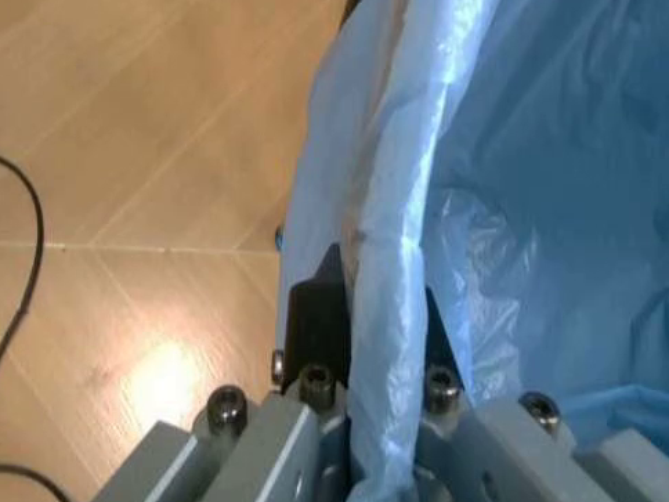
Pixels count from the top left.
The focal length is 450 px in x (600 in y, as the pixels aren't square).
range to the spot at pixel [8, 4] ... 668 mm
closer: the spot at pixel [578, 161] or the spot at pixel [274, 15] ... the spot at pixel [578, 161]
point-to-point distance the spot at pixel [25, 327]–the spot at pixel [578, 161] ... 634 mm
the spot at pixel [181, 220] distance from viewpoint ... 646 mm
the spot at pixel [303, 17] observed depth ... 773 mm
farther of the spot at pixel [136, 103] and the spot at pixel [25, 327] ... the spot at pixel [136, 103]
the spot at pixel [136, 103] → the spot at pixel [303, 17] length ... 298 mm
